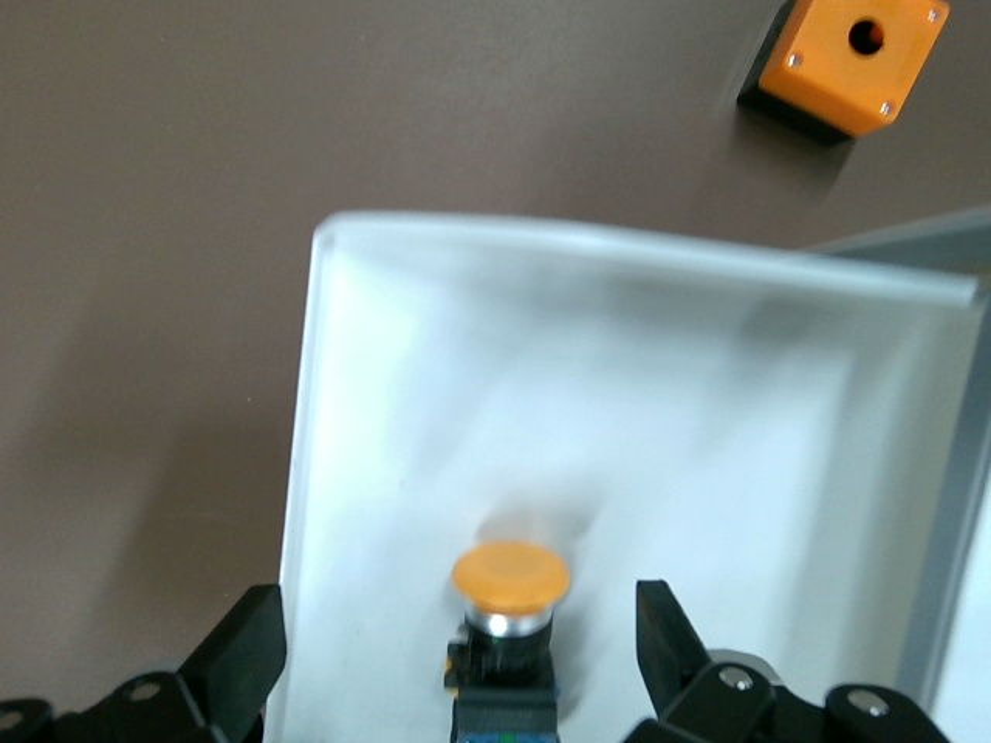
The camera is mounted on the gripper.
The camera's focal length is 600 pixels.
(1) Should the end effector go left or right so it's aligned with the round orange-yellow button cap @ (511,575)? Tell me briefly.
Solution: Right, judging by the image.
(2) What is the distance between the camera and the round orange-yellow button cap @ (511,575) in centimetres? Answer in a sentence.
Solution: It's 20.9 centimeters away.
